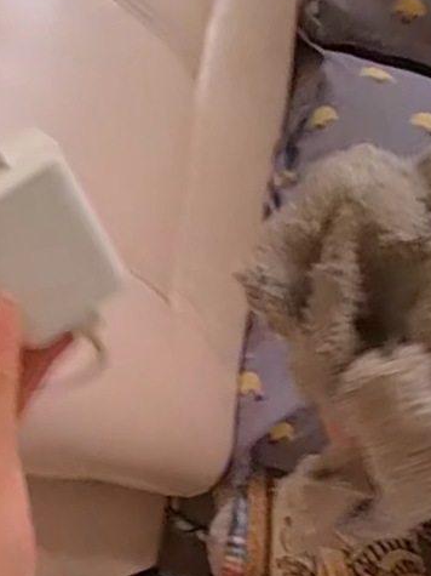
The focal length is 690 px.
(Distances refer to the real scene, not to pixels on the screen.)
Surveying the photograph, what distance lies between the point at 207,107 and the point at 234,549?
0.558m

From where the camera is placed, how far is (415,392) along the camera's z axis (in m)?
0.212

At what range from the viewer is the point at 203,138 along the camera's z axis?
0.729 metres

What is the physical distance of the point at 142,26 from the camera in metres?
0.621

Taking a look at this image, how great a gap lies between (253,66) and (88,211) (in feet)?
2.249

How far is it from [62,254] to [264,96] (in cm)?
72.0

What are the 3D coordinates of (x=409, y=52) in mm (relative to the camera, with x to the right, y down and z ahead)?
(304, -362, 1074)

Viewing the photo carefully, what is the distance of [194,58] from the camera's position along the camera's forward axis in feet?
2.282

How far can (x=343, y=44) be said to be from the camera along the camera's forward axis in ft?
3.353

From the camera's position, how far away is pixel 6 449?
0.223 m

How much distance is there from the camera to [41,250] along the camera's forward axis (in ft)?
0.738

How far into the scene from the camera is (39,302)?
233 millimetres

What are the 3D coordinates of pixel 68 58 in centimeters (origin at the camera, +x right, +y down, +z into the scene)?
(-11.8, -18.4, 58.4)

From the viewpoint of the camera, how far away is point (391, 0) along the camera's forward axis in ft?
3.457

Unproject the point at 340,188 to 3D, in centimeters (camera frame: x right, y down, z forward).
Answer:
(5.0, -3.9, 27.2)
